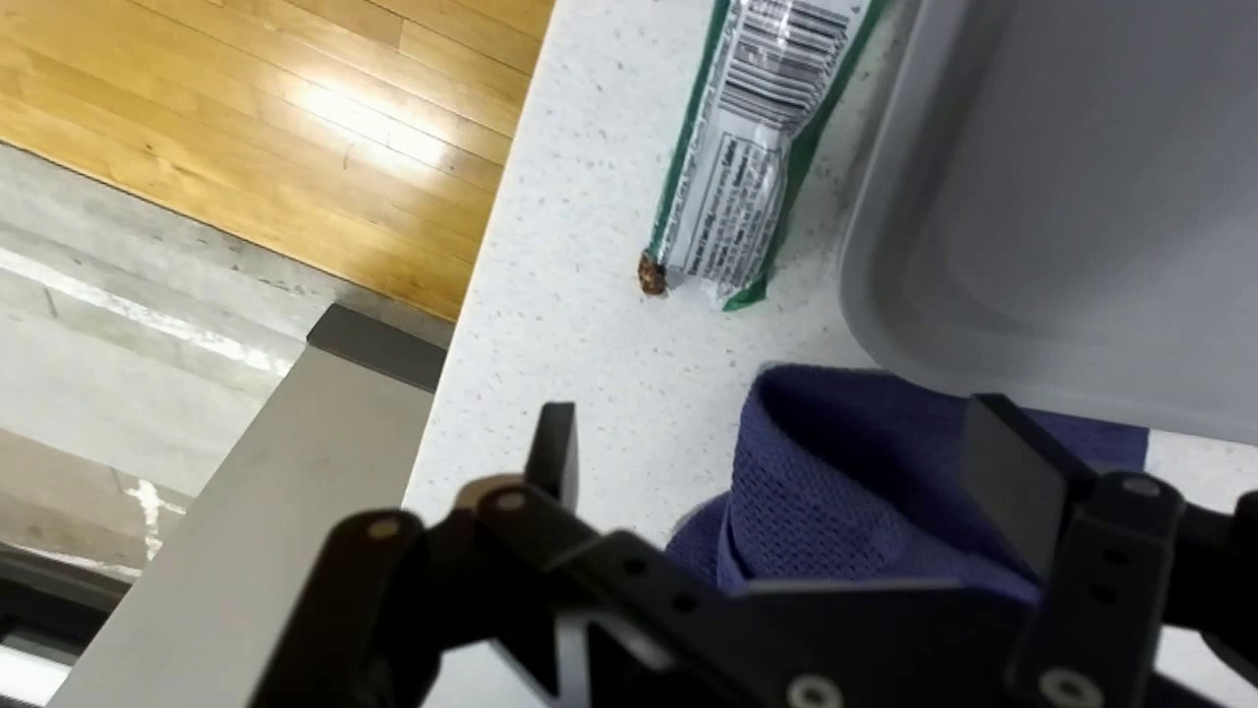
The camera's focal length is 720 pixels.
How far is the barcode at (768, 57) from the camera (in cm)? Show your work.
Physical size ≈ 2.7 cm
Endpoints: (734, 46), (831, 78)
Size in pixels = √((831 − 734)² + (78 − 46)²) = 102 px
Depth = focal length × physical size / size in pixels = 720 × 2.7 / 102 = 19.1 cm
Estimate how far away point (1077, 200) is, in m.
0.219
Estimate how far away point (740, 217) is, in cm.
21.6
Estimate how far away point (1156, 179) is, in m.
0.211
